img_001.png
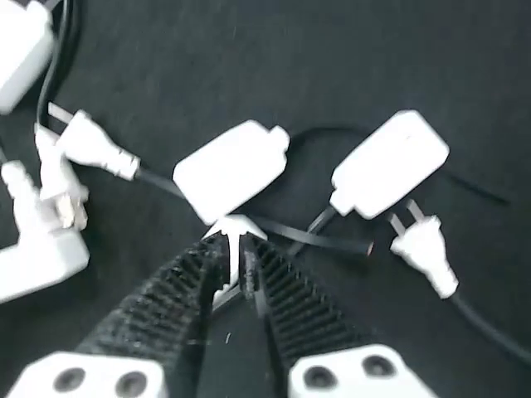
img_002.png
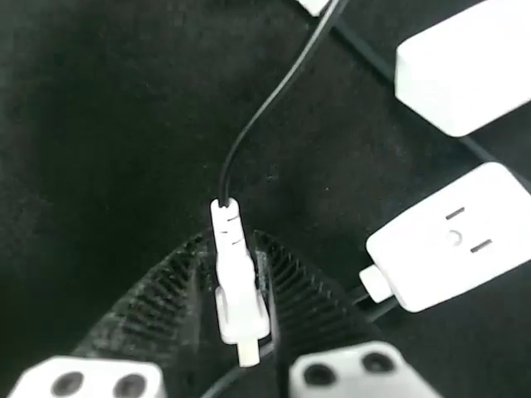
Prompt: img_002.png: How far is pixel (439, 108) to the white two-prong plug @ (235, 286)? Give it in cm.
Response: Looks like 8.2 centimetres.

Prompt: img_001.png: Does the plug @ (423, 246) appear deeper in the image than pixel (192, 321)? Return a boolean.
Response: True

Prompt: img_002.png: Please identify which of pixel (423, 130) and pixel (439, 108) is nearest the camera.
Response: Going with pixel (439, 108).

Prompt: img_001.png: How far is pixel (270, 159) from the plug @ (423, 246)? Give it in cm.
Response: Somewhere around 8.9 centimetres.

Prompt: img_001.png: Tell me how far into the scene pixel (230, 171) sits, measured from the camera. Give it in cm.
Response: 17.7 centimetres or so.

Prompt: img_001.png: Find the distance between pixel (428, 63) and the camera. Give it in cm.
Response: I'd say 20.0 centimetres.

